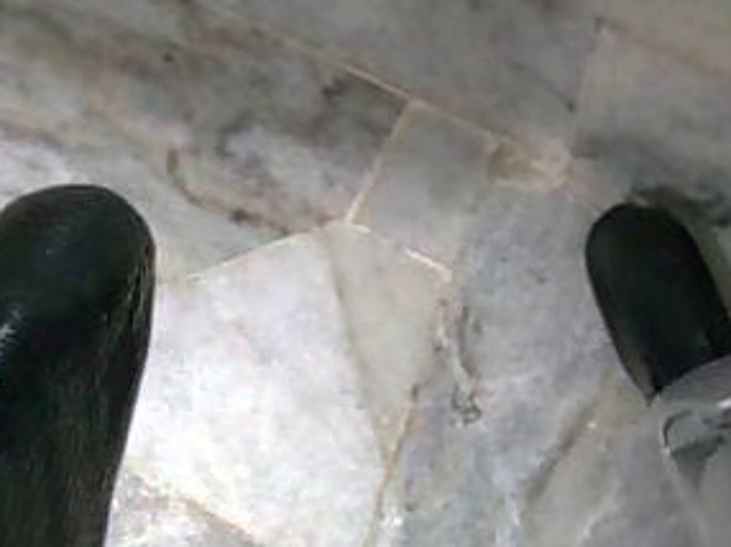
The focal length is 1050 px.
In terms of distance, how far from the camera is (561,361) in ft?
2.067

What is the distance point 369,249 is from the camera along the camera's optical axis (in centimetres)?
65.2

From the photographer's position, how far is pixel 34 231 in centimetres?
8.7

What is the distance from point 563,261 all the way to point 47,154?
0.351m

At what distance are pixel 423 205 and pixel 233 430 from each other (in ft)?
0.631

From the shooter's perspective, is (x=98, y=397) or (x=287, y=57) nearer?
(x=98, y=397)

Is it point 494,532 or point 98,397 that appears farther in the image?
point 494,532

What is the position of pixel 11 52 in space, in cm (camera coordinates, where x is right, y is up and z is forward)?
(-24.1, 15.1, 69.9)

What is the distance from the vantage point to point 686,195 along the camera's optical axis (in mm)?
609

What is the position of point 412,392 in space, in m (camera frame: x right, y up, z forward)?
(0.030, -0.073, 0.652)

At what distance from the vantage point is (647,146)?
61.1 cm

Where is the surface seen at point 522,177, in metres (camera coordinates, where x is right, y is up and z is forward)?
(0.097, 0.060, 0.628)

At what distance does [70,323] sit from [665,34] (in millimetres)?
581

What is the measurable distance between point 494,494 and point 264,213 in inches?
9.00

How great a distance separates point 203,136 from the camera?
0.671m

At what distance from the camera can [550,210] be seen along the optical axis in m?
0.626

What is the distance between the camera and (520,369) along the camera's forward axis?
636mm

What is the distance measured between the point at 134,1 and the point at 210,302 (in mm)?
206

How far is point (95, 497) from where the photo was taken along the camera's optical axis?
89 millimetres

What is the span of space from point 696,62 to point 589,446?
0.242 meters

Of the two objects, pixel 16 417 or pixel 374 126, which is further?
pixel 374 126
